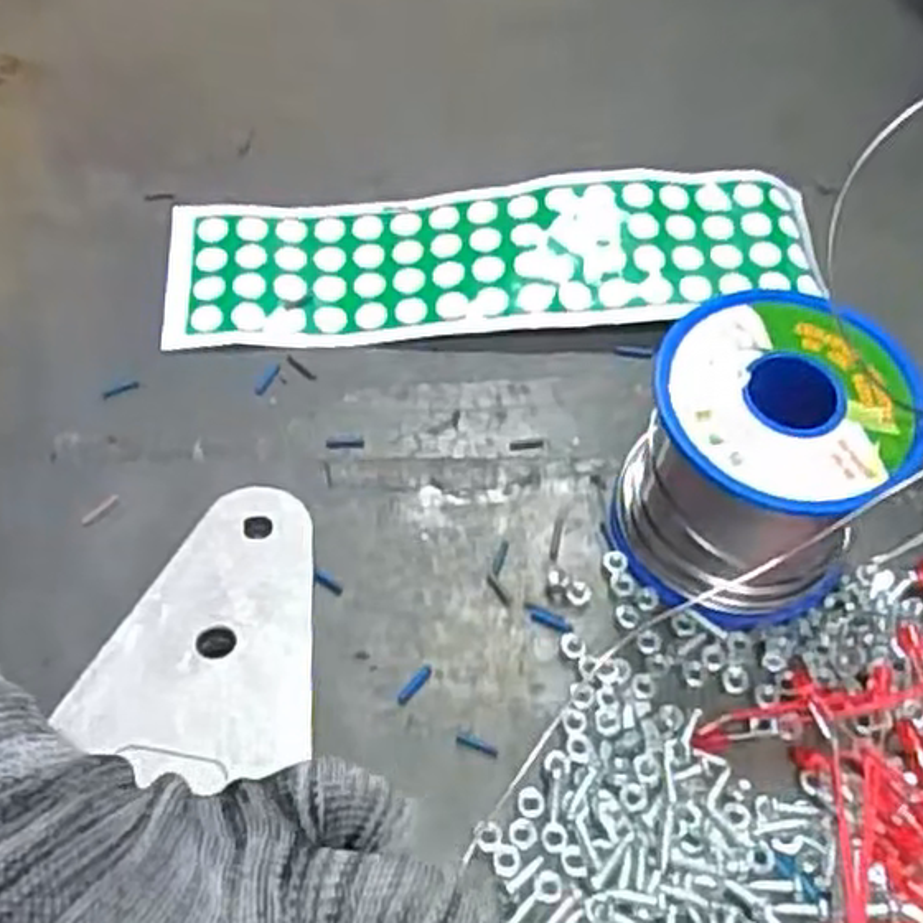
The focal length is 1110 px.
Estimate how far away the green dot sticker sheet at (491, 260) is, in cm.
36.6
